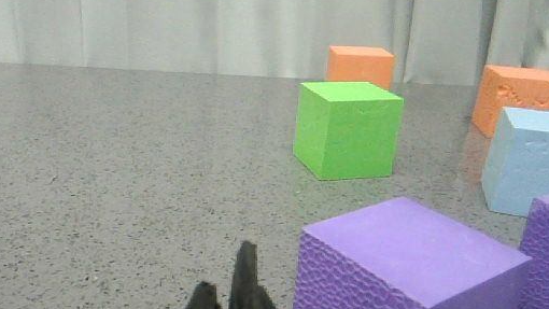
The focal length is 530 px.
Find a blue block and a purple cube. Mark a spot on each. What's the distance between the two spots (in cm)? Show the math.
Blue block: at (536, 163), depth ~ 34.7 cm
Purple cube: at (408, 306), depth ~ 16.8 cm
Difference in the image plane ~ 15.3 cm
Depth difference = 34.7 - 16.8 = 17.9 cm
Straight-line distance = sqrt(difference in the image plane**2 + depth difference**2) = sqrt(15.3**2 + 17.9**2) = 23.5 cm
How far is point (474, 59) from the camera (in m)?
0.726
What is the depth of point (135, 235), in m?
0.315
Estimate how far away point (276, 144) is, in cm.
47.8
